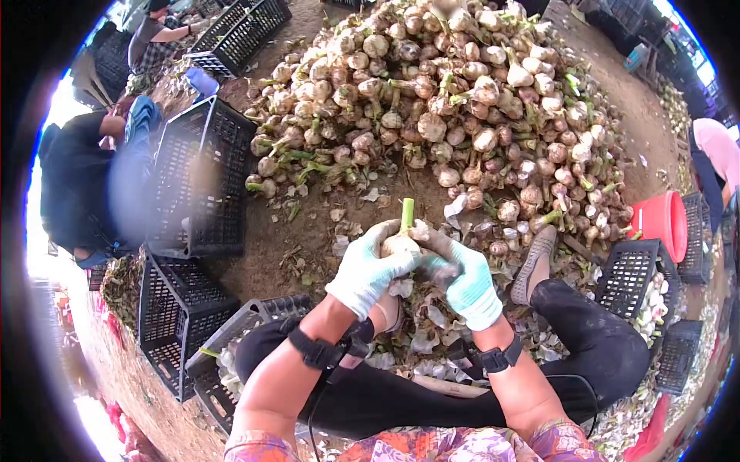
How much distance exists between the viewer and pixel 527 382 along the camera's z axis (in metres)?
0.219

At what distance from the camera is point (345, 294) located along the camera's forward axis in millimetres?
238

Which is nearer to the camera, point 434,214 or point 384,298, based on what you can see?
point 384,298

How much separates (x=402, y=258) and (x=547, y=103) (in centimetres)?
51.2

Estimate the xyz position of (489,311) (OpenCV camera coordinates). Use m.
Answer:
(0.114, 0.086, 0.251)

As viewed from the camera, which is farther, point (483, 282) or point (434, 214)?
point (434, 214)

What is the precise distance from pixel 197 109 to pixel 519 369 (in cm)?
93.8

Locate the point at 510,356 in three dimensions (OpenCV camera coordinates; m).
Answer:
(0.141, 0.141, 0.233)

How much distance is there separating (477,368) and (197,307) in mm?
635

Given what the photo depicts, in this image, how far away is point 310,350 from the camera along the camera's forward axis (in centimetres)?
22.6

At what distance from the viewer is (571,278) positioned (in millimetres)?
571

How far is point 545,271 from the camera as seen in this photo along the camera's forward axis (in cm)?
50.4

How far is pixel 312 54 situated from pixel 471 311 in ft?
2.533

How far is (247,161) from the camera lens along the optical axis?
0.613 metres

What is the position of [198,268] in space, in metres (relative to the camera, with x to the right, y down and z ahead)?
(-0.658, 0.103, 0.604)

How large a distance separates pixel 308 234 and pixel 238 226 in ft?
0.770

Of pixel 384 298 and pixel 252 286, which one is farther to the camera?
pixel 252 286

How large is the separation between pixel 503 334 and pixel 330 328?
20.2cm

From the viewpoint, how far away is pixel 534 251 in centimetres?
52.3

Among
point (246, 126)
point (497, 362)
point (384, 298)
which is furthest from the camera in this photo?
point (246, 126)

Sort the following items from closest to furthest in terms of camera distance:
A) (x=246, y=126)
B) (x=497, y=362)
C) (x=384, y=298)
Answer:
1. (x=497, y=362)
2. (x=384, y=298)
3. (x=246, y=126)

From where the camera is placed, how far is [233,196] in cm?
57.6

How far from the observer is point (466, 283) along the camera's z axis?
0.256 m
